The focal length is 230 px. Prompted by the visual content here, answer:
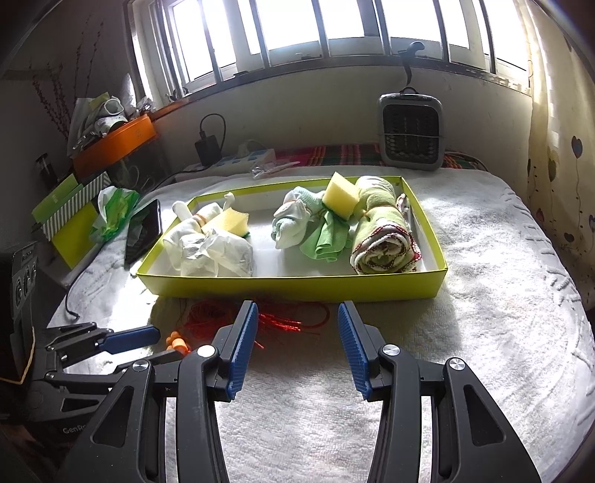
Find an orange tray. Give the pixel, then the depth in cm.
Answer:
(115, 145), 38.8 cm

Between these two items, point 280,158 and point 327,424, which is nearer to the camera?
point 327,424

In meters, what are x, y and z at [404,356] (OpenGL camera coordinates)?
(0.041, -0.040, -0.072)

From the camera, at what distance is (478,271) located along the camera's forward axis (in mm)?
162

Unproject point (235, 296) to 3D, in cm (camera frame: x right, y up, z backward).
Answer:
(-4.9, -3.8, -18.0)

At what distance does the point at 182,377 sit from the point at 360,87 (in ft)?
1.791

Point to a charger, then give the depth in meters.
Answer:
(206,146), 0.456 meters

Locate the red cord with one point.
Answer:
(267,315)

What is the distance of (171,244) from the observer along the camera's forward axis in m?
0.219

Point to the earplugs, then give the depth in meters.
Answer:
(176, 343), 0.151 meters

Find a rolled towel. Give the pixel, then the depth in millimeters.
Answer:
(383, 237), 148 millimeters

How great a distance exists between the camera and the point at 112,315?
20.5 cm

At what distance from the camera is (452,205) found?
0.227 metres

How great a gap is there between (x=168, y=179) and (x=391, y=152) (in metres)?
0.538

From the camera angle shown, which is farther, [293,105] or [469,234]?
[293,105]

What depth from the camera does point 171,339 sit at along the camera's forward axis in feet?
0.522

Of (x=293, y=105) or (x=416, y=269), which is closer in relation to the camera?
(x=416, y=269)

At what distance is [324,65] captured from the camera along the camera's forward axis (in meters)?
0.378

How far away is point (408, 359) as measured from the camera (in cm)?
7.0

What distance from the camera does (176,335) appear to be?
16.2cm

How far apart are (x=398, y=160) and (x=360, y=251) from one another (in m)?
0.264

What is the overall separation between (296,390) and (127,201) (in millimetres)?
491

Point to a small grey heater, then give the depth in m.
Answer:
(411, 130), 0.298 m
